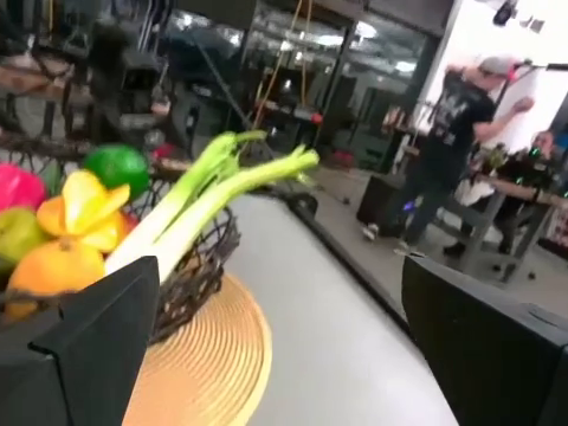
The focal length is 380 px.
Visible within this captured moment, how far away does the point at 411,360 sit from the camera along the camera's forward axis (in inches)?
16.97

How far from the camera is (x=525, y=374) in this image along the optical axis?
6.9 centimetres

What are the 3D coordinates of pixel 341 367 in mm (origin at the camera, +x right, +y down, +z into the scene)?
(55, 150, 381)

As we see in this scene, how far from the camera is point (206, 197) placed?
0.36 meters

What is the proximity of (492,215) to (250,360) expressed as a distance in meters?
3.29

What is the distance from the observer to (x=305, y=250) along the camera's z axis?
633 mm

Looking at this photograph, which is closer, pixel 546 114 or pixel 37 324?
pixel 37 324

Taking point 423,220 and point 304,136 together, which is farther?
point 304,136

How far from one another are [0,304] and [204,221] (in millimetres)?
188

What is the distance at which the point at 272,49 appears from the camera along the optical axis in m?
4.49

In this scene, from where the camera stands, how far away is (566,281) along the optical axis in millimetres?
3970

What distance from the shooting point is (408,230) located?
3.75 meters

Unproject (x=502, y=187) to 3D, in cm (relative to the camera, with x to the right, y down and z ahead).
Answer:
(166.9, -19.7, 308.5)

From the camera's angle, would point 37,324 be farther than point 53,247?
No

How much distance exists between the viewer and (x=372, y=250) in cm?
328.7

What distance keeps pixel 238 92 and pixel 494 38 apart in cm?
325.1

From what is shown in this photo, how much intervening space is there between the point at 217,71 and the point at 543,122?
10.837ft
